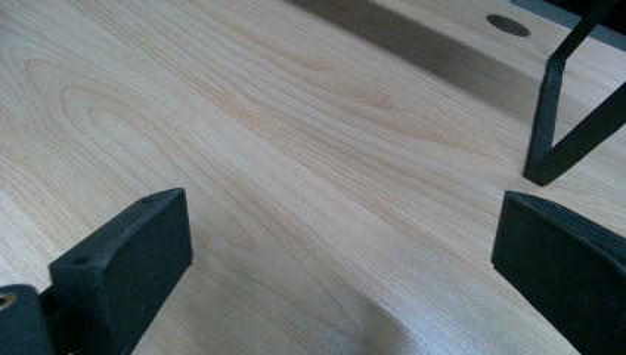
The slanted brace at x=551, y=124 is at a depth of 244 mm.
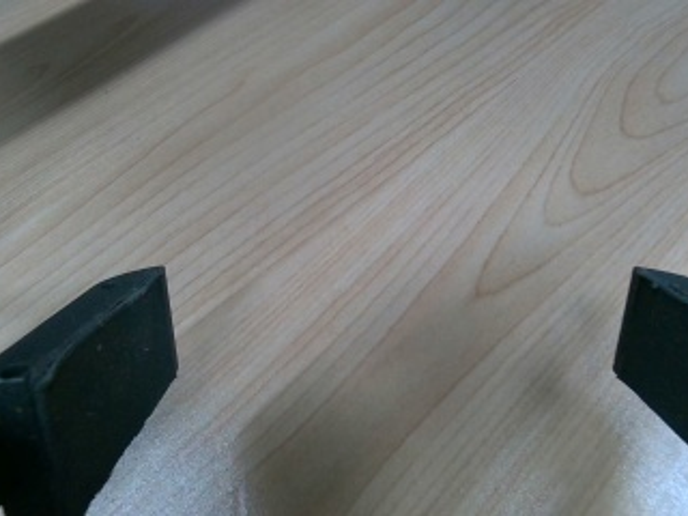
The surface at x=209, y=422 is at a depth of 188 mm.
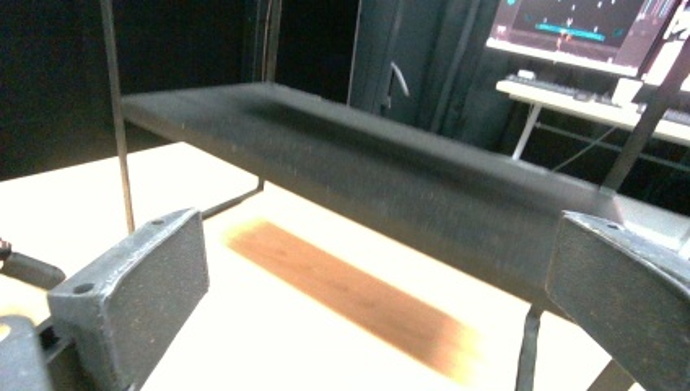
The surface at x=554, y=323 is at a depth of 326 mm.
